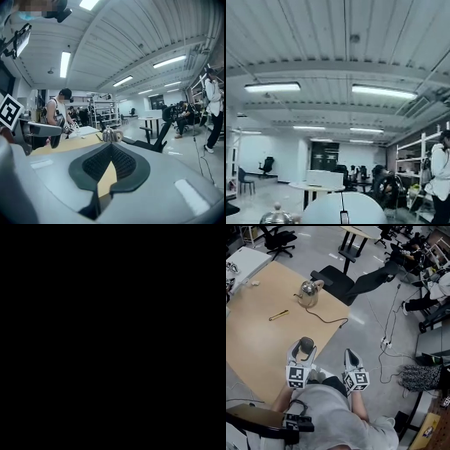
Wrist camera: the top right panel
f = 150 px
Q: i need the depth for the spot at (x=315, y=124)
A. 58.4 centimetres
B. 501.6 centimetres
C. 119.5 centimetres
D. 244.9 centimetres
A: B.
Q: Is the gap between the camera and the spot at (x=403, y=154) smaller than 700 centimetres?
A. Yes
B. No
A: A.
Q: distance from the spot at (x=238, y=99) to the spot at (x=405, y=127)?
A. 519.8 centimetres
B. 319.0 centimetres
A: A.
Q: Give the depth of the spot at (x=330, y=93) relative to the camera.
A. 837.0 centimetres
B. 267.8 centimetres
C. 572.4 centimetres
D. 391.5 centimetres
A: D.
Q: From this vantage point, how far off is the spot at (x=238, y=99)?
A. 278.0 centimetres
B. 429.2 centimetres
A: B.
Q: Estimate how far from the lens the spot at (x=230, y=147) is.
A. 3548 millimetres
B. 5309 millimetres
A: A.
